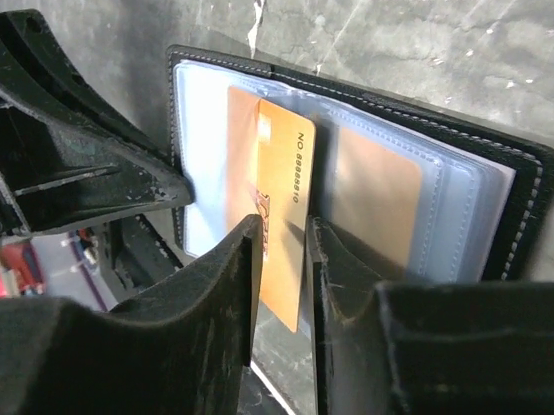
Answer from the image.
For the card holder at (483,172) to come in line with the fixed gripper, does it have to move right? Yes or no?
No
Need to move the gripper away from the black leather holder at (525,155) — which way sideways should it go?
Left
